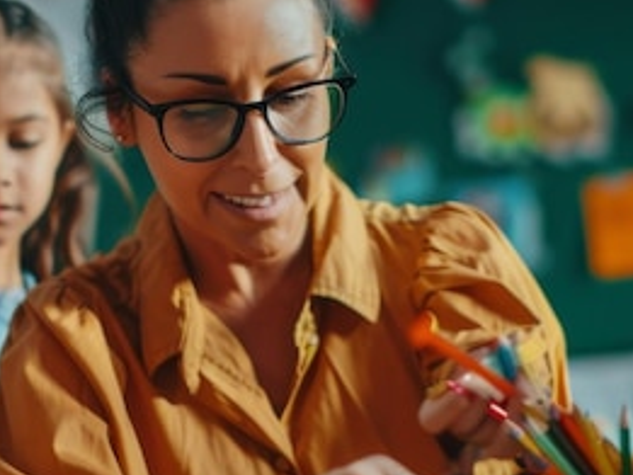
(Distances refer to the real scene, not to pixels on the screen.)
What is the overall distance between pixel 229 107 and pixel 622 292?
9.54 ft

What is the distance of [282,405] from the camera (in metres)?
1.32

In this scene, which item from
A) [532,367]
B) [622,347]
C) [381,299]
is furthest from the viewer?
[622,347]

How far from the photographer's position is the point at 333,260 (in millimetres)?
1334

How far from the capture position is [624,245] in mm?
4043

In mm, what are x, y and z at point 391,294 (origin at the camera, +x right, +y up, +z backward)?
(59, -45, -1353)

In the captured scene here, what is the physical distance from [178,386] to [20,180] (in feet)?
1.83

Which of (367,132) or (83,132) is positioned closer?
(83,132)

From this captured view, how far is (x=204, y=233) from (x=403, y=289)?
164 millimetres

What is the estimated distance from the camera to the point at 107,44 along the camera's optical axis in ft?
4.55

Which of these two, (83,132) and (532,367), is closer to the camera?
(532,367)

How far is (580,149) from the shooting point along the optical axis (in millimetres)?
4098

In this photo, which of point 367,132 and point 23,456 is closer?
point 23,456

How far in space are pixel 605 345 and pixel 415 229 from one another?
2742 millimetres

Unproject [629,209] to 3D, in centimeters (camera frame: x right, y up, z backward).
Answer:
(74, 7, -404)

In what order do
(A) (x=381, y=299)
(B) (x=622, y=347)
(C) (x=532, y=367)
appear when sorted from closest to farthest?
(C) (x=532, y=367) → (A) (x=381, y=299) → (B) (x=622, y=347)

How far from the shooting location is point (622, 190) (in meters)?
4.05

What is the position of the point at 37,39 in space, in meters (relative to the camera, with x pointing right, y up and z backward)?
(-0.30, 0.21, -1.89)

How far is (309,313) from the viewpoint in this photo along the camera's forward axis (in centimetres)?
133

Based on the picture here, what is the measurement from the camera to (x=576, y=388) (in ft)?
12.5

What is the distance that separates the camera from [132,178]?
170 inches

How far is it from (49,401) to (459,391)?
1.05ft

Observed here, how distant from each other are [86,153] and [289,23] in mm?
798
